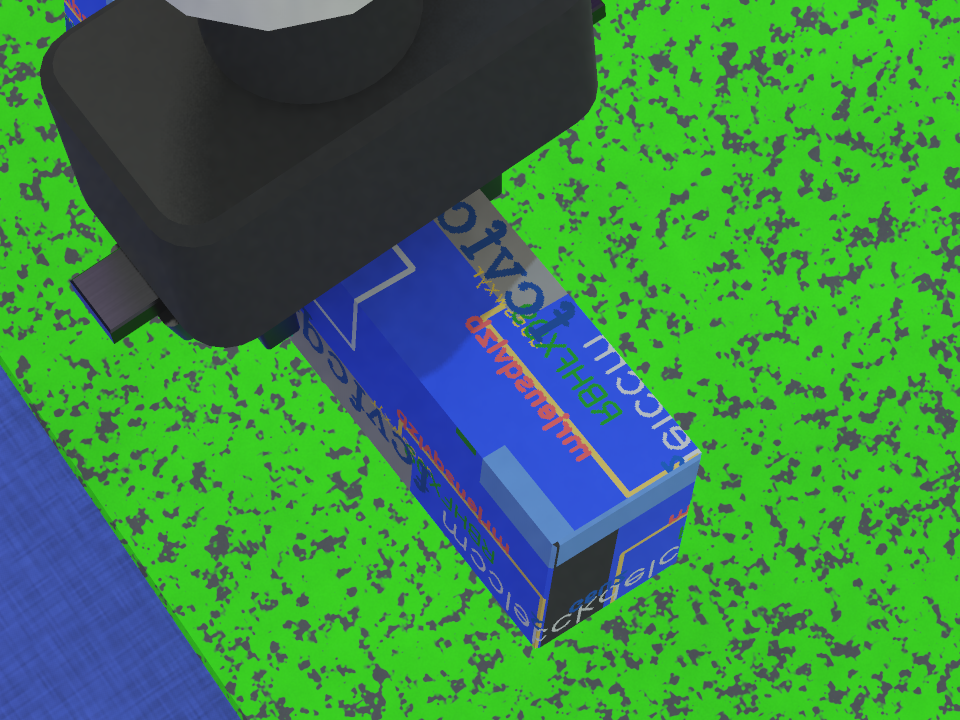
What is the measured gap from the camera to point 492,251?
2.456ft

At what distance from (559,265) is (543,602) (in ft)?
1.204

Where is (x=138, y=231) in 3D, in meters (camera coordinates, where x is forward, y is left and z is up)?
(0.687, 0.069, 0.026)

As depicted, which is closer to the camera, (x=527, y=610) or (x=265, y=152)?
(x=265, y=152)

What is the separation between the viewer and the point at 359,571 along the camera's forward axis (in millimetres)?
1097

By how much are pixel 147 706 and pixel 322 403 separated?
2.477ft

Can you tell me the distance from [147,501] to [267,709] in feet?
0.254

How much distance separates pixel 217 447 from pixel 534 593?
37.2 centimetres

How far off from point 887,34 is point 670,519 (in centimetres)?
38.3

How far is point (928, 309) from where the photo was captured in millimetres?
1093

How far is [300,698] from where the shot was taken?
1099 millimetres

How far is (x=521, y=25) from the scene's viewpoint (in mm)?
683

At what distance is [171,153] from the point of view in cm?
67.5

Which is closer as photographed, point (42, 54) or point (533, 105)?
point (533, 105)

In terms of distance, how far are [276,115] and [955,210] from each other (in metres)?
0.457

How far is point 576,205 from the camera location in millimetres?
1091

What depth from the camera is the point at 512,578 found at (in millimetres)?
743

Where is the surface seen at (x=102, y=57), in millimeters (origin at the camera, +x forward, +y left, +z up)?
(686, 76, 61)

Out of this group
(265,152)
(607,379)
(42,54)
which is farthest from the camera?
(42,54)

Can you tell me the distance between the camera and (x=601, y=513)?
2.351 ft

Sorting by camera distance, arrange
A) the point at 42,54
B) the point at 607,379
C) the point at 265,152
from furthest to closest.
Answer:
the point at 42,54 → the point at 607,379 → the point at 265,152

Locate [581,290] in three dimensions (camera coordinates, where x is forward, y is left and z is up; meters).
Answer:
(1.093, -0.033, 0.022)
